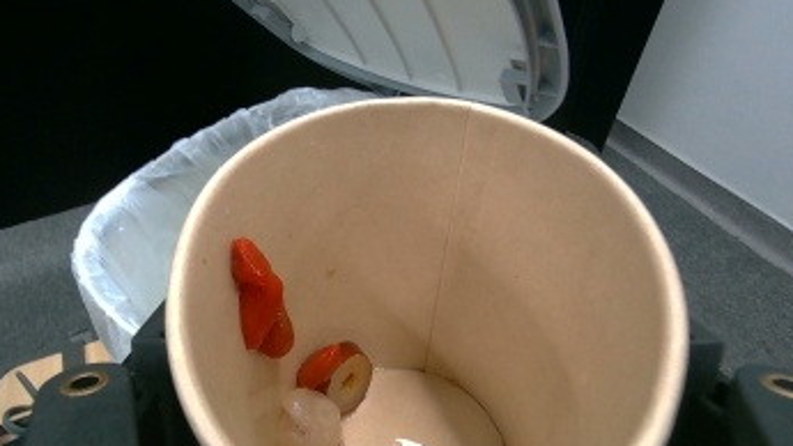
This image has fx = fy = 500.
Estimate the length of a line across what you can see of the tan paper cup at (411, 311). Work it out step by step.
Actual span ≈ 7.1 cm
Endpoints: (168, 310), (683, 313)
Span in the image = sqrt((683 - 168)^2 + (313 - 310)^2) = 515 px
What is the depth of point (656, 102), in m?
1.538
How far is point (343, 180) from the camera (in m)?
0.114
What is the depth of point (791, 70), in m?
1.181
